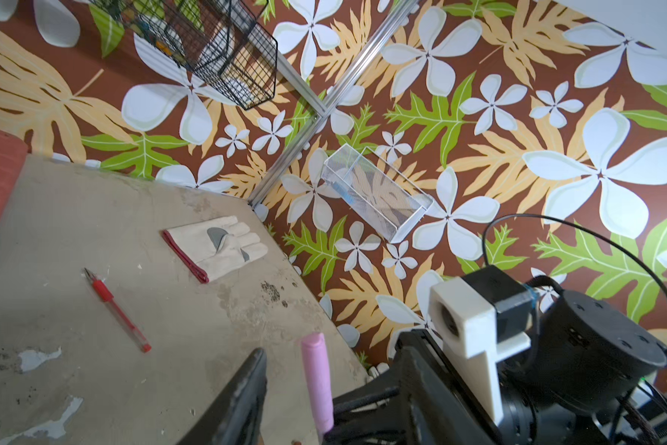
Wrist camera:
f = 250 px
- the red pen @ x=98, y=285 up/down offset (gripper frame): down 0.133m
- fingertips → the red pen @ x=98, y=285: 0.396m
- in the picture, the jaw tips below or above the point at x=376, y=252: below
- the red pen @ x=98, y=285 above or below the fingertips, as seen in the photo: above
